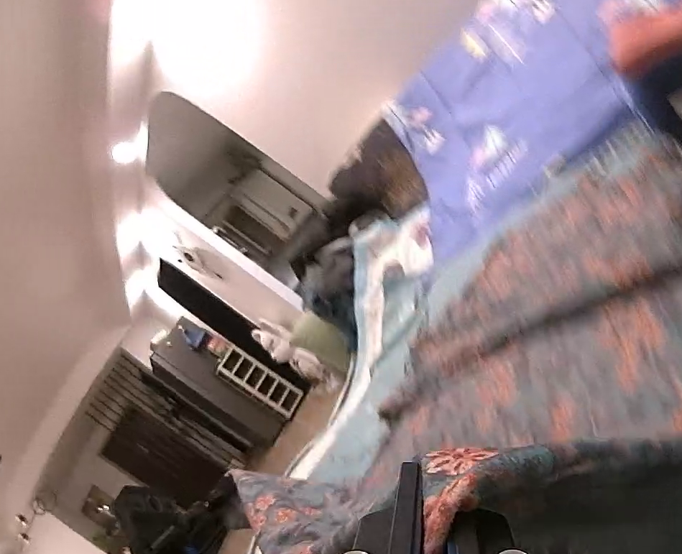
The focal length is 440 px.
**Question:** Less than 600 centimetres between the lens and the spot at pixel <63, 310>?
**Answer:** Yes

**Question:** The spot at pixel <640, 341> vs the spot at pixel <367, 85>, which is nearer the lens?
**Answer:** spot at pixel <640, 341>

**Question:** If you measured from the camera, how much farther would the spot at pixel <67, 333> be than the spot at pixel <517, 112>, in cm? Number only.
**Answer:** 256.0

**Question:** Work out how far the spot at pixel <586, 186> is from the camera's viewpoint. (Unit: cm) Number only.
**Answer:** 45.4

**Question:** distance from the spot at pixel <67, 333> to the spot at pixel <517, 112>, in cm? Number only.
**Answer:** 405.9

**Question:** Could you check if the spot at pixel <478, 351> is closer to the camera than 20 centimetres?
**Answer:** No

**Question:** How far apart are the spot at pixel <478, 351> and the spot at pixel <63, 310> in real space, point to point, in cm? Number only.
**Answer:** 396.4

